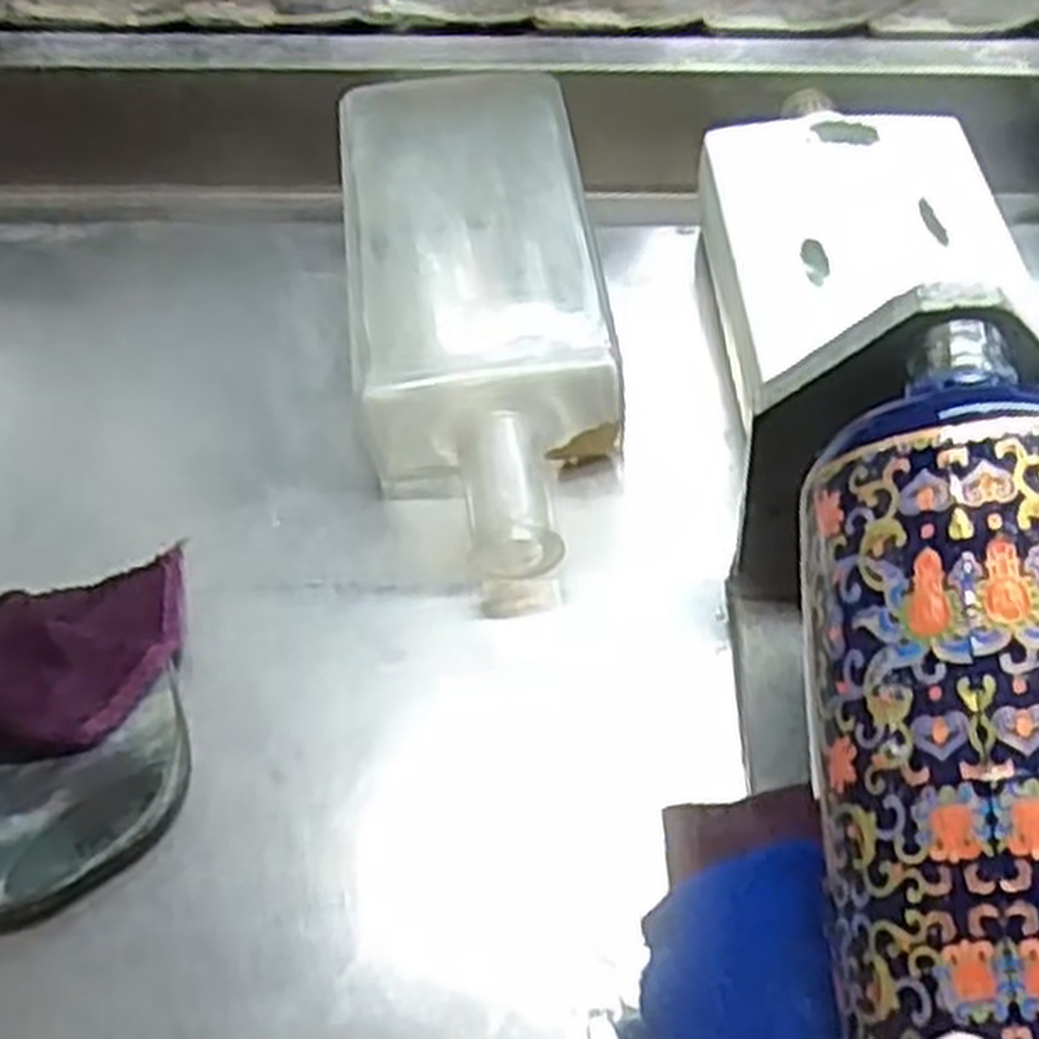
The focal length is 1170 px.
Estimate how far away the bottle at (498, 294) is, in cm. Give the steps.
Opposite edges: (463, 74), (501, 578)
Physical size ≈ 18.7 cm
Size in the image = √((501 - 463)² + (578 - 74)²) = 505 px
Depth = focal length · physical size / size in the image = 1170 · 18.7 / 505 = 43.3 cm
